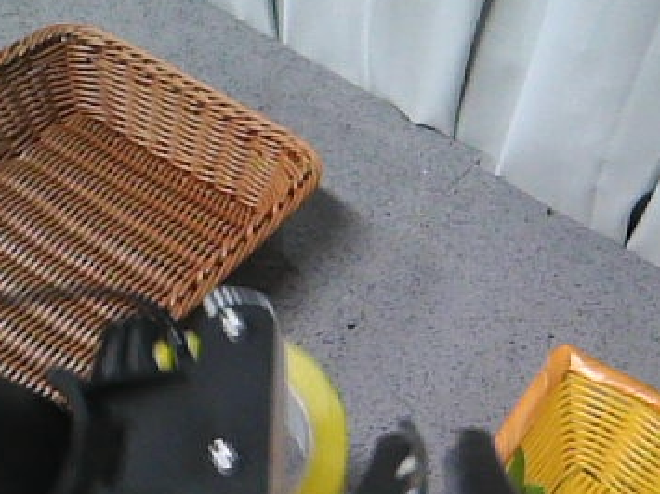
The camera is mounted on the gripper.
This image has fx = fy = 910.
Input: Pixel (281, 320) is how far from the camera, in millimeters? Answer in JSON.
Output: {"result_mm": 599}
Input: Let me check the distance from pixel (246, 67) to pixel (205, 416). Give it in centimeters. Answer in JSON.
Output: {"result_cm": 52.7}
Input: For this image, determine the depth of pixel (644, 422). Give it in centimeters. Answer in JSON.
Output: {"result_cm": 50.0}
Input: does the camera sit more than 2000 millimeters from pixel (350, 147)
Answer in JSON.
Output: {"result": false}
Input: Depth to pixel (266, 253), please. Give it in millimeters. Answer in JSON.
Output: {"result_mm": 636}
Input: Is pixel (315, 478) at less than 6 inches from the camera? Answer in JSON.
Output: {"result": false}
